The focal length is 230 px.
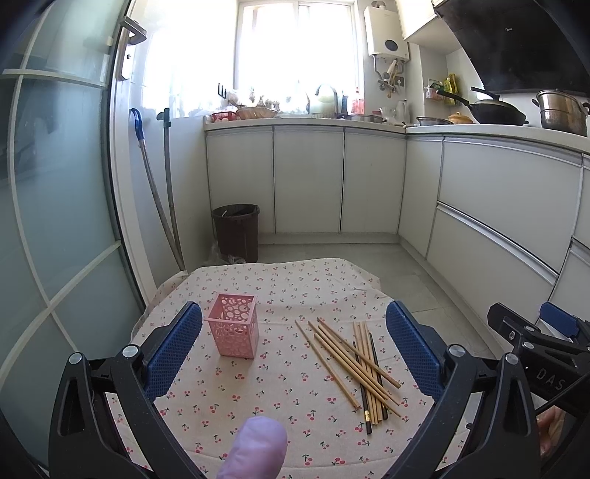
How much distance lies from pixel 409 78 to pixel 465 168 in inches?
50.25

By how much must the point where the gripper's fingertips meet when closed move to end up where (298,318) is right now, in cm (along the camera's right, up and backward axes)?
(0.8, -13.8, -35.3)

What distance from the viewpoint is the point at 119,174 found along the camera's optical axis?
0.388 metres

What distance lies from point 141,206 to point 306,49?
1877mm

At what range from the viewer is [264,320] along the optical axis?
0.477 meters

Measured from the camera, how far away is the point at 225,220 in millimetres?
1086

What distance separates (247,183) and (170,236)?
719 mm

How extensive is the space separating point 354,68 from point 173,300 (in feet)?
6.878

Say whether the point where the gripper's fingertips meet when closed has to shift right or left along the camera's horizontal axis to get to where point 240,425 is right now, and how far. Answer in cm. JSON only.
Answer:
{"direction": "left", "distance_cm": 8.0}

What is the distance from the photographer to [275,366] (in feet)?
1.189

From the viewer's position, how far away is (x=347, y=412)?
10.57 inches

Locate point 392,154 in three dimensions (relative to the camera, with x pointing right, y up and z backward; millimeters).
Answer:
(595, 526, -1225)

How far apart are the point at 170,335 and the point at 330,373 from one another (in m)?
0.344

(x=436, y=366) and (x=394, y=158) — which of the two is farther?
(x=394, y=158)

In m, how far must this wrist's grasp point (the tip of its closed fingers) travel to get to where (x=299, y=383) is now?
0.283

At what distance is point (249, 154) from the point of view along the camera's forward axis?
122.6 cm

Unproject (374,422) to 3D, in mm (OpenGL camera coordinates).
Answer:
(118, -271, -243)

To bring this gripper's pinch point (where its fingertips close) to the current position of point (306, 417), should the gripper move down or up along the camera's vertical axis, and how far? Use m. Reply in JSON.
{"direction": "down", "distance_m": 0.231}

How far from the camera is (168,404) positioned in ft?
0.839

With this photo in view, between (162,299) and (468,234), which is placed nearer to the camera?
(162,299)

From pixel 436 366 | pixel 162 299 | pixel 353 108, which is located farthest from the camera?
pixel 353 108

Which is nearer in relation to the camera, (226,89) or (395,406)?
(395,406)

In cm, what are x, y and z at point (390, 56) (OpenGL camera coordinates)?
(78.0, 151.1, -127.6)

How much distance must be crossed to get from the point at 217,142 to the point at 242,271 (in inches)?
35.66

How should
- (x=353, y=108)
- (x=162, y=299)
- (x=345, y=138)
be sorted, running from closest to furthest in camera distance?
1. (x=162, y=299)
2. (x=345, y=138)
3. (x=353, y=108)

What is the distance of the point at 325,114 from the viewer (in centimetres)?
149.1

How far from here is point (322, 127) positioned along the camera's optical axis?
1171 mm
